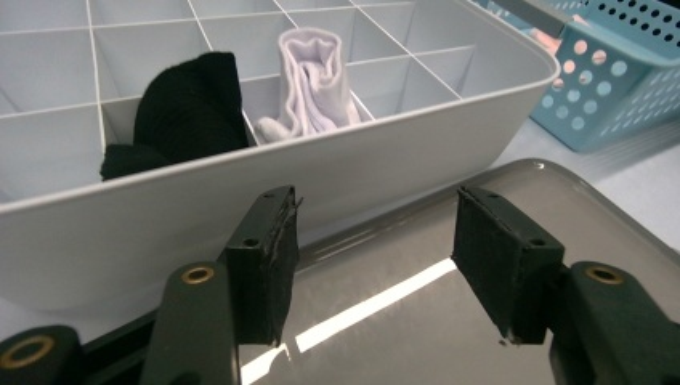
- depth to the spot at pixel x=109, y=259: 14 cm
- point-to-point distance the spot at pixel x=650, y=186–the spot at pixel x=534, y=236: 27 cm
- the spot at pixel x=534, y=236 depth value: 7 cm
- proximity winner the spot at pixel x=550, y=315 vs the spot at pixel x=387, y=129: the spot at pixel x=550, y=315
- distance from camera to the spot at pixel x=363, y=124: 14 cm
- sensor-to-spot at pixel x=505, y=243 distance: 8 cm
- distance camera to the spot at pixel x=650, y=186: 26 cm
